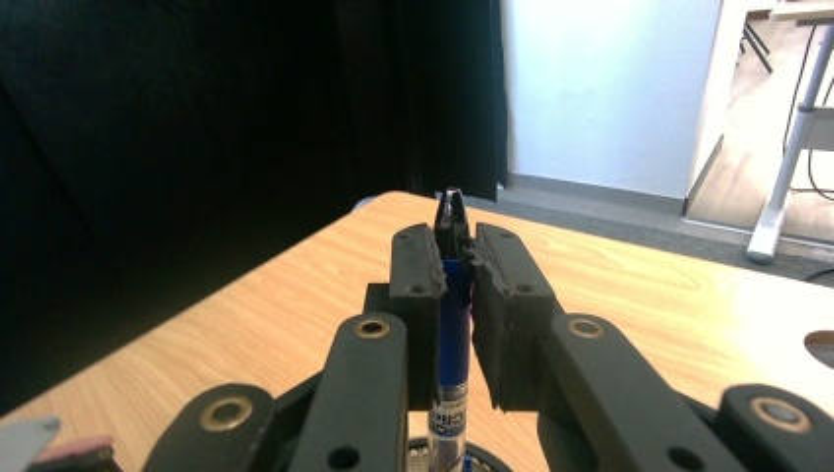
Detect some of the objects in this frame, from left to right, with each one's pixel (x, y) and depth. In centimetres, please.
1. black curtain: [154, 154]; 104.9 cm
2. white metal table leg: [766, 235]; 137.1 cm

